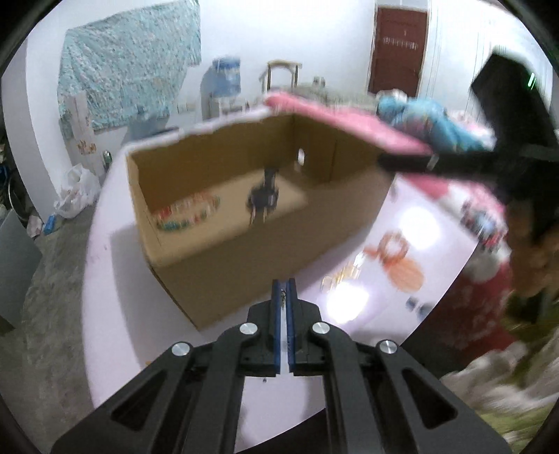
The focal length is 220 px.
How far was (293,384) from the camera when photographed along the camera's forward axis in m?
0.155

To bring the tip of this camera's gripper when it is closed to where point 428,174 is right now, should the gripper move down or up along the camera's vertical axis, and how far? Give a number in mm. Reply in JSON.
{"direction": "up", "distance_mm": 76}

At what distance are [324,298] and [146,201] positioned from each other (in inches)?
10.94

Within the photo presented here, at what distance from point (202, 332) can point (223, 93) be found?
1888 millimetres

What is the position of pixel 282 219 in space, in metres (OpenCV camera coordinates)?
(0.001, -0.013, 0.154)

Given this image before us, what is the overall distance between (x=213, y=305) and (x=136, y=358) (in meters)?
0.107

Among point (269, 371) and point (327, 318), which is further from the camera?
point (327, 318)

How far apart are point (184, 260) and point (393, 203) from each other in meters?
0.345

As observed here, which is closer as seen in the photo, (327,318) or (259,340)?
(259,340)

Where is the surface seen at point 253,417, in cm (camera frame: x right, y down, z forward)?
(-2.3, 15.2, 13.2)

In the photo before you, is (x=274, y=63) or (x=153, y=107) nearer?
(x=153, y=107)

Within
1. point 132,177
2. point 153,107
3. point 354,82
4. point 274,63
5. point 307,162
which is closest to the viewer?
point 132,177

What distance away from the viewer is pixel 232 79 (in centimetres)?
140.5

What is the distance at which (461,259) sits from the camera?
0.256 m

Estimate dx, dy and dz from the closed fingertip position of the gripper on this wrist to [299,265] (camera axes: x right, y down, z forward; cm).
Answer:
(2.1, -0.4, 10.1)

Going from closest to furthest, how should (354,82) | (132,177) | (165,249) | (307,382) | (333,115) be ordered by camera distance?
(307,382), (132,177), (165,249), (333,115), (354,82)

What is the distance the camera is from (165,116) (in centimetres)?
147.3

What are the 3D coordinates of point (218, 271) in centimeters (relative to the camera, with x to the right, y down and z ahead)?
(-4.4, 2.5, 14.6)

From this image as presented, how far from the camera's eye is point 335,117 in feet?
1.947

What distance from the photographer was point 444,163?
9.4 centimetres

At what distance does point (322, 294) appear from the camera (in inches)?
8.71

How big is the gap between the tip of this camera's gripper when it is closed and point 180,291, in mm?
69

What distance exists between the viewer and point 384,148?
0.820 ft

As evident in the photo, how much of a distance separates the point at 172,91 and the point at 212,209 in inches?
71.76

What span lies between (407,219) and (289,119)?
0.886 ft

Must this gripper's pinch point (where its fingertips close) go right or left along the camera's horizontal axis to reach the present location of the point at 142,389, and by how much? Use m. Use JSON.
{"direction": "left", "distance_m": 0.043}

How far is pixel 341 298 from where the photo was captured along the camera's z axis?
0.218 metres
